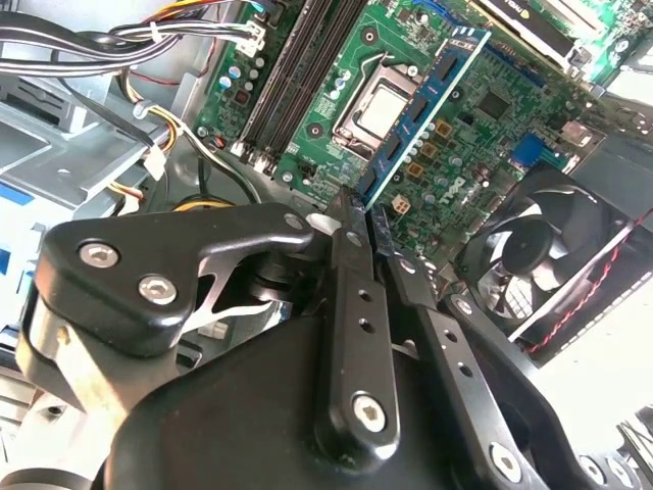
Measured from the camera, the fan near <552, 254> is 9.0 inches away.
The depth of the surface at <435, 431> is 3.0 inches.
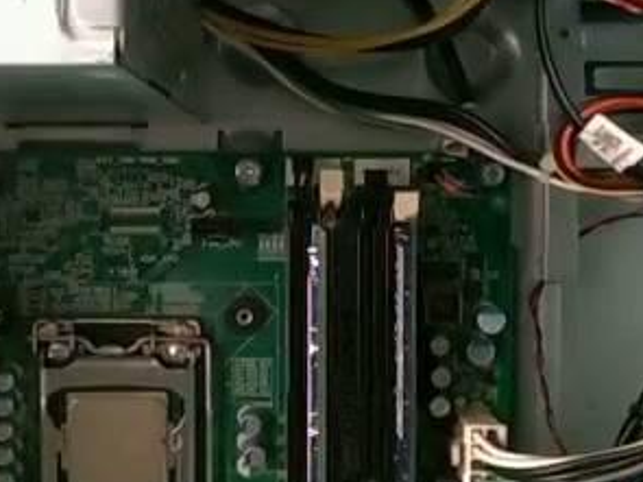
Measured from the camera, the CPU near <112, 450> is 10.0 inches away.
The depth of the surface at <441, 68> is 10.5 inches.
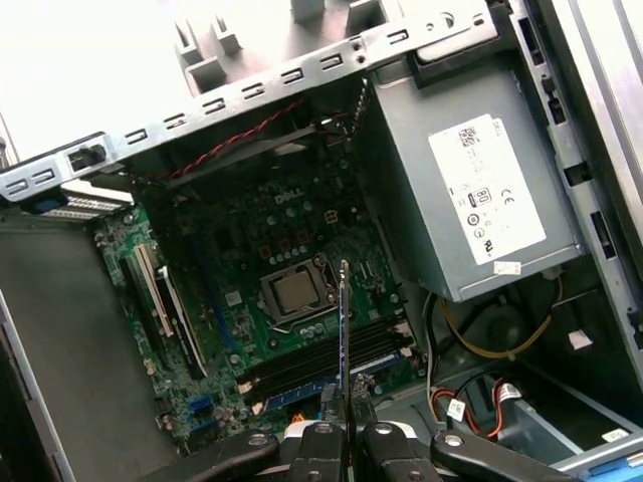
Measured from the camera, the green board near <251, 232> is 14.4 inches away.
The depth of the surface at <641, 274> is 8.2 inches.
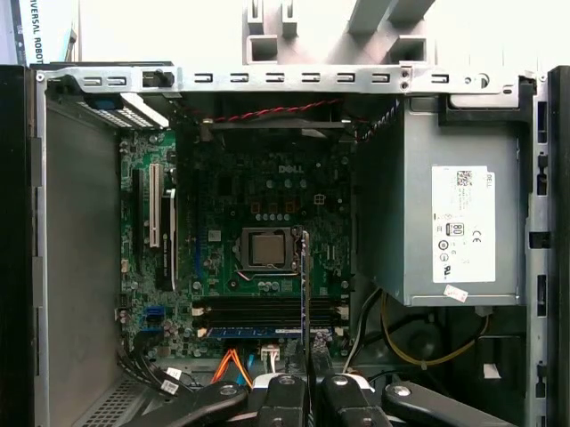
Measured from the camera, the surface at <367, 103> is 10.1 inches away.
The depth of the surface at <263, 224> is 14.7 inches.
